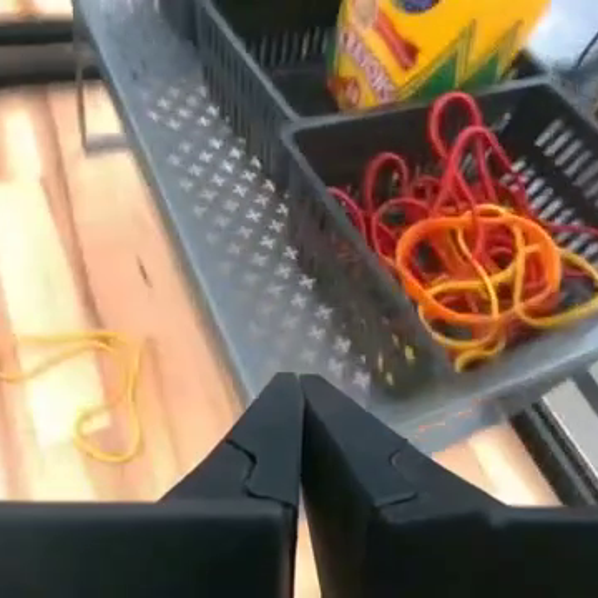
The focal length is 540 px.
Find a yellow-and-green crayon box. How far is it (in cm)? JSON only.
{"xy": [419, 49], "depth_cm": 23.5}
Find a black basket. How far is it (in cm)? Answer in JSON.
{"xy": [593, 188], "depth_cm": 24.6}
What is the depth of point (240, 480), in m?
0.063
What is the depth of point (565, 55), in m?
2.470
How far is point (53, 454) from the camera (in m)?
0.301
